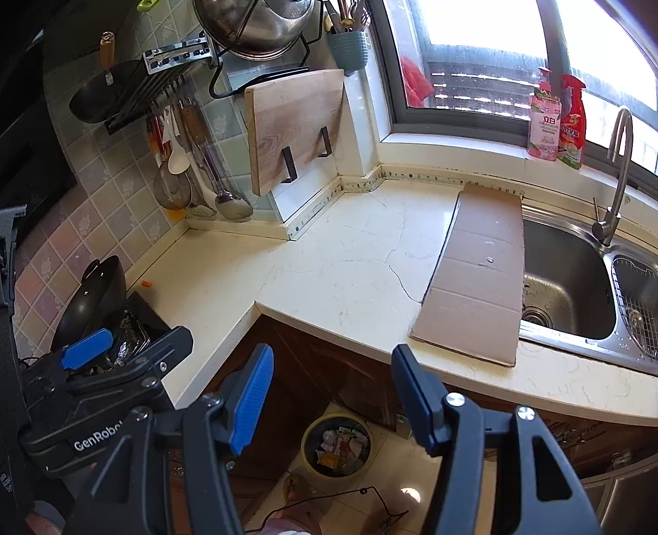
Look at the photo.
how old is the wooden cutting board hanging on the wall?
Can't tell its age from a photo.
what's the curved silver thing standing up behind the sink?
a faucet
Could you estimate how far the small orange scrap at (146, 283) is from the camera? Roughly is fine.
672 mm
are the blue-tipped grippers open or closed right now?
They're open, with clear gaps between the fingers.
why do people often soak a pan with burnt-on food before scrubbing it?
Soaking softens the stuck food so it comes off with less scrubbing.
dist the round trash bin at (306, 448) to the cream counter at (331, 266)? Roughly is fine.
635 mm
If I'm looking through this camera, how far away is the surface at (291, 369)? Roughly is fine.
687 mm
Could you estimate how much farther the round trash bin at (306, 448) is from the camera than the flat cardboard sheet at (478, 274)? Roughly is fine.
305 mm
